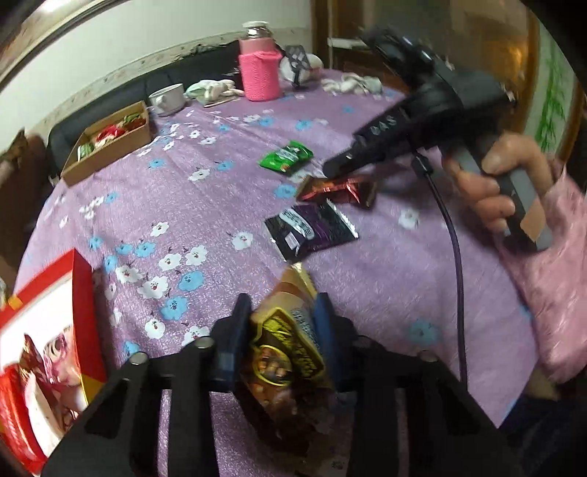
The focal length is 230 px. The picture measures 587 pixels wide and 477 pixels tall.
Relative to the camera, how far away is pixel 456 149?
115 millimetres

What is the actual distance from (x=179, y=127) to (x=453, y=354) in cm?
47.9

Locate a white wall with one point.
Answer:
[146, 40]

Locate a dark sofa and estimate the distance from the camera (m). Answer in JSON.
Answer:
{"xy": [121, 98], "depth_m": 0.910}

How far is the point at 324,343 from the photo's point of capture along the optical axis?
8.7cm

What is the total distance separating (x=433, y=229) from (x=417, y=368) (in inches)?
6.12

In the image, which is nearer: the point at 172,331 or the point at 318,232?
the point at 172,331

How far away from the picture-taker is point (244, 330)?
9.4cm

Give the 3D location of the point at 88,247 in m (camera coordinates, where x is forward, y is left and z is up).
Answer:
(0.181, 0.214, -0.006)

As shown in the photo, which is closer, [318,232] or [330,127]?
[318,232]

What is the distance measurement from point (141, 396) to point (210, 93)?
0.544m

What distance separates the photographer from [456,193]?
0.678ft

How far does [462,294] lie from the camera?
0.439 ft

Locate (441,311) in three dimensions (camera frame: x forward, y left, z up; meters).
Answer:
(0.129, -0.114, -0.051)

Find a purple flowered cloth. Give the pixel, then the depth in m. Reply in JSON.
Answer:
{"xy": [206, 205], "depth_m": 0.213}

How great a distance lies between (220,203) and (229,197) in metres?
0.012

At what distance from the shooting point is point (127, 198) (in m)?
0.232

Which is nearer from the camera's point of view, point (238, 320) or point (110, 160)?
point (238, 320)

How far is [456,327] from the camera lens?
11.9 centimetres

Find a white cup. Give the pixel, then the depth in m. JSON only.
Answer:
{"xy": [168, 98], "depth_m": 0.390}

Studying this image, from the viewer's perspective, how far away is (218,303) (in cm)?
14.7

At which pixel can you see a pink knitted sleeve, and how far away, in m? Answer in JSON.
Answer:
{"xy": [259, 75], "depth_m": 0.361}
